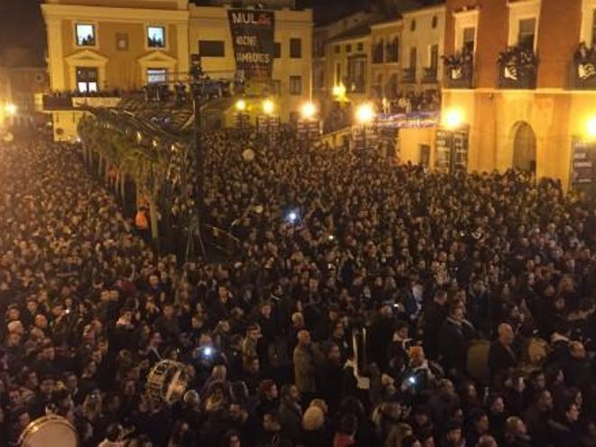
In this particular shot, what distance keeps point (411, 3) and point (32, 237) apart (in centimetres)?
2859

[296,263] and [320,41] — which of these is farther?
[320,41]

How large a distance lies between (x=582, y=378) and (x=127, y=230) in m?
10.8

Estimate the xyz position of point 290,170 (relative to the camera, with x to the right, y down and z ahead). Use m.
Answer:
(-0.23, -1.60, 21.84)

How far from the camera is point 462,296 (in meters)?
9.88

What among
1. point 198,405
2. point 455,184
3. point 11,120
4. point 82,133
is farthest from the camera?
point 11,120

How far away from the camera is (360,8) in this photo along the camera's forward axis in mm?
49232

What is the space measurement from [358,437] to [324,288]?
401 centimetres

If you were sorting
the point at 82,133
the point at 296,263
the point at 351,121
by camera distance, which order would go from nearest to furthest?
1. the point at 296,263
2. the point at 82,133
3. the point at 351,121

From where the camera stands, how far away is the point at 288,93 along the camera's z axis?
5215 centimetres

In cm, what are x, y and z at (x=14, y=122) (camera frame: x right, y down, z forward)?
(-2556, -913, 6501)

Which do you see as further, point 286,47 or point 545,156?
point 286,47

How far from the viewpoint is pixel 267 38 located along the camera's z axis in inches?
1043

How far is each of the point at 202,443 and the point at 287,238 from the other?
734 cm

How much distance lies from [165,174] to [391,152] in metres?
18.1

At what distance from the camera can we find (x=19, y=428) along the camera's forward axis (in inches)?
286

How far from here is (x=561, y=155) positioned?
21995mm

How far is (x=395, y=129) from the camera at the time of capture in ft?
107

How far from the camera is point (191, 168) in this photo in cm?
2318

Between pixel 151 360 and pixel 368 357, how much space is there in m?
2.88

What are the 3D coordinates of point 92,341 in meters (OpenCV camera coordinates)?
(-2.57, 1.48, 9.03)

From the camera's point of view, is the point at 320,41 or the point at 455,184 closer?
the point at 455,184

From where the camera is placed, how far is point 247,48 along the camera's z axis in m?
25.8
